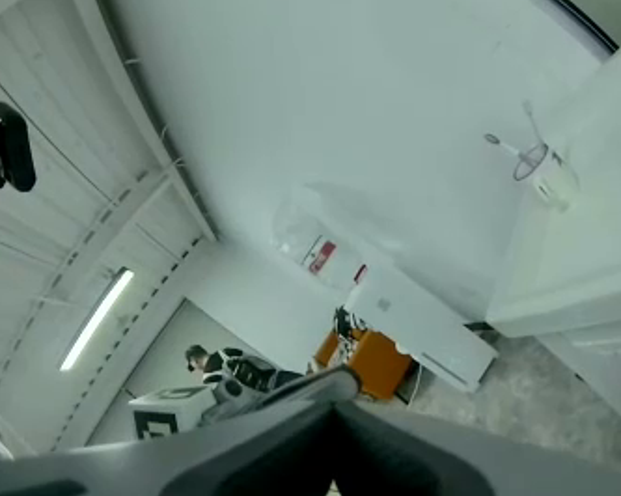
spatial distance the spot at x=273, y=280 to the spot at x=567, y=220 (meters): 3.56
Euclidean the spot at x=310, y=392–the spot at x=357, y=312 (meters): 1.18
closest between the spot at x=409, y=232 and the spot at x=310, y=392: spot at x=310, y=392
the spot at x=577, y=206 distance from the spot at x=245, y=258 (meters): 3.78
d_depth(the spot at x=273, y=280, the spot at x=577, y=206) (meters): 3.41
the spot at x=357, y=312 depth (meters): 1.32
